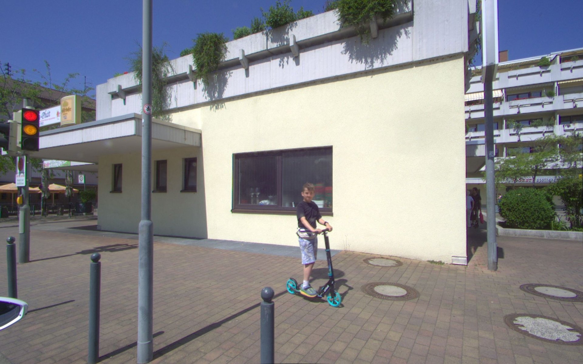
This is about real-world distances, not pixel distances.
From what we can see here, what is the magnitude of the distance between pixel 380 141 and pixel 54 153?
11100mm

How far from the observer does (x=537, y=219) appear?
9.79m

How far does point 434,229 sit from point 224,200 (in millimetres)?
5339

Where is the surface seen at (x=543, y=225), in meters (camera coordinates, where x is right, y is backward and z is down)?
(8.22, -9.74, 1.19)

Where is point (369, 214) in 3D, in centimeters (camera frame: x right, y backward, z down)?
(168, -646, 56)

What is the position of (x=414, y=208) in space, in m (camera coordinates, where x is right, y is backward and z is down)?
(2.50, -6.06, 0.41)

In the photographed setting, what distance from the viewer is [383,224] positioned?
633cm

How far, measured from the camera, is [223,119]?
8467mm

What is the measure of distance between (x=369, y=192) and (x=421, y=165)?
3.82ft

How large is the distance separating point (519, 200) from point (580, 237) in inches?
73.1

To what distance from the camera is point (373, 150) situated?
6.46 m

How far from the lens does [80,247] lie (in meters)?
7.44

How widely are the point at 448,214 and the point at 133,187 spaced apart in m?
9.67

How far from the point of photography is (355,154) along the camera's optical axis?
6633 millimetres

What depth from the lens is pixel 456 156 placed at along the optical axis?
5.72 meters

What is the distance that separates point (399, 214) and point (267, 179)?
5.99m

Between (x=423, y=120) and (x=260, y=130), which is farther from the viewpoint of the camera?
(x=260, y=130)

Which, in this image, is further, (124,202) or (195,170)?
(124,202)

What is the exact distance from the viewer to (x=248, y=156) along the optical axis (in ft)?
26.6

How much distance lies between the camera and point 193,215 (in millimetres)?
8944

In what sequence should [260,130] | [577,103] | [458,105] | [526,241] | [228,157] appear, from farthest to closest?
[577,103] > [526,241] > [228,157] > [260,130] > [458,105]

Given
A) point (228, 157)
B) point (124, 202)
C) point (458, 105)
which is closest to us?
point (458, 105)

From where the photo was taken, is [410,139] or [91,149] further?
[91,149]
